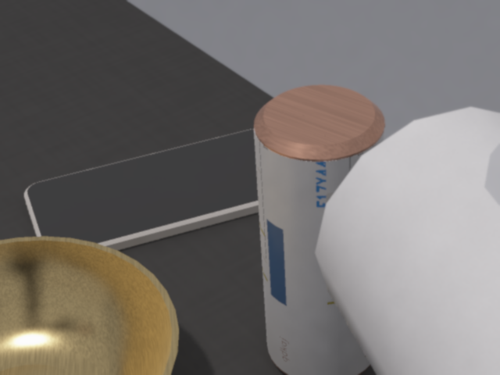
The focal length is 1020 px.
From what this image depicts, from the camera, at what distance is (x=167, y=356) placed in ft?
1.44

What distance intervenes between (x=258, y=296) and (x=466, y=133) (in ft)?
0.81

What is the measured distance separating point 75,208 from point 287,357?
0.17 m

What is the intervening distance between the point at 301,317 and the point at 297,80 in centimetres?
197.7

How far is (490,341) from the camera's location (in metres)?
0.24

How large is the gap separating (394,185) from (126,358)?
22.4 centimetres

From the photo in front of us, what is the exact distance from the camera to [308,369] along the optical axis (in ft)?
1.52

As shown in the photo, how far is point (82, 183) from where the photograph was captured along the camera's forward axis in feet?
1.96

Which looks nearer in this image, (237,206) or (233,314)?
(233,314)

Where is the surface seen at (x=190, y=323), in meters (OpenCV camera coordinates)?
(-0.030, 0.068, 0.510)

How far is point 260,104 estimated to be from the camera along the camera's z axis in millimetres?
672

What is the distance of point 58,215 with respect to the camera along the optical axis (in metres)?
0.57

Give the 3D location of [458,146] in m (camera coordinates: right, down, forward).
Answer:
(0.059, -0.012, 0.291)

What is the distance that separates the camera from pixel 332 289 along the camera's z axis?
0.32m

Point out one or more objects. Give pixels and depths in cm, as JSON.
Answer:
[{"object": "can", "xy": [291, 212], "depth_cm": 41.2}]

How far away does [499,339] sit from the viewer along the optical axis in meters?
0.24

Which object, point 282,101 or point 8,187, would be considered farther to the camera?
point 8,187

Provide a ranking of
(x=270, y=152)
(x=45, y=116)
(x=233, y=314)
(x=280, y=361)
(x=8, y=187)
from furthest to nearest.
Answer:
1. (x=45, y=116)
2. (x=8, y=187)
3. (x=233, y=314)
4. (x=280, y=361)
5. (x=270, y=152)
